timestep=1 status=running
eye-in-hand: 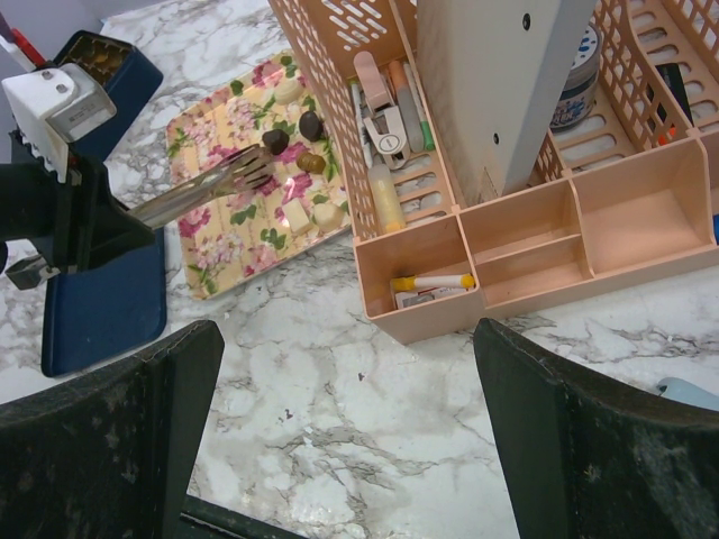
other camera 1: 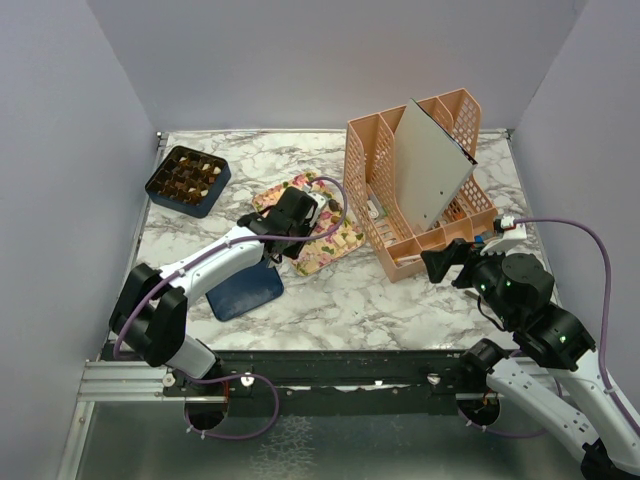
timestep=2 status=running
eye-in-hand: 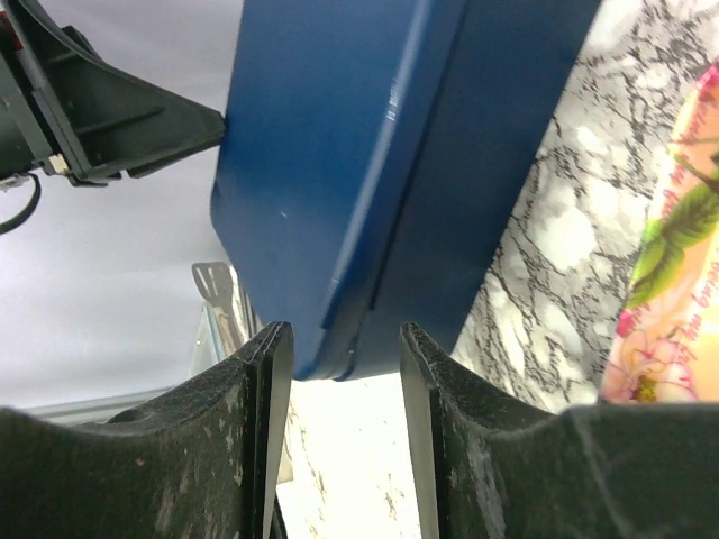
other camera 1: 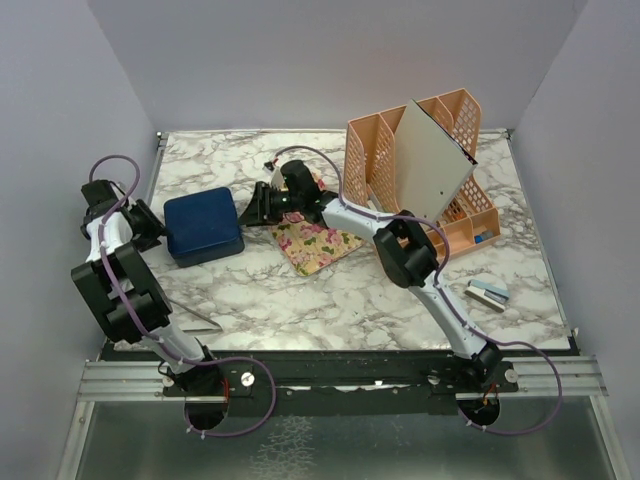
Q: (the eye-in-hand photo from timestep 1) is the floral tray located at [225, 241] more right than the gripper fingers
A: no
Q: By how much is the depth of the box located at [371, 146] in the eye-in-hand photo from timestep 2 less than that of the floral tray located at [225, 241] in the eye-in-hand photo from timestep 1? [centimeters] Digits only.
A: 37.0
